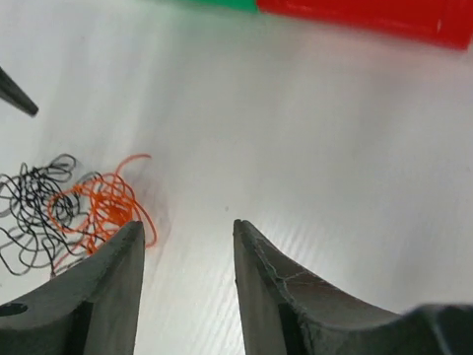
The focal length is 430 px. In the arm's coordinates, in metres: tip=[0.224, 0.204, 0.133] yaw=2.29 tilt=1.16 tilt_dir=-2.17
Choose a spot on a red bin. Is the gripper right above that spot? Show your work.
Red bin: at (429, 10)
Spot straight below the gripper: (293, 245)
Gap right in the image ~ 0.086 m
Gap up in the image ~ 0.108 m
Image right, in the arm's axes = (cos(yaw), sin(yaw)) = (cos(2.29), sin(2.29)) = (-0.659, 0.752)
Image up, in the arm's axes = (-sin(yaw), cos(yaw)) = (-0.752, -0.659)
Move = gap right * image right + gap up * image up = 0.086 * (-0.659, 0.752) + 0.108 * (-0.752, -0.659) = (-0.138, -0.007) m
New position = tip + move = (0.224, 0.204) + (-0.138, -0.007) = (0.086, 0.197) m
Length of the move = sqrt((-0.138)**2 + (-0.007)**2) = 0.138 m
Lined up (within 0.02 m)? 0.138 >= 0.02, so no
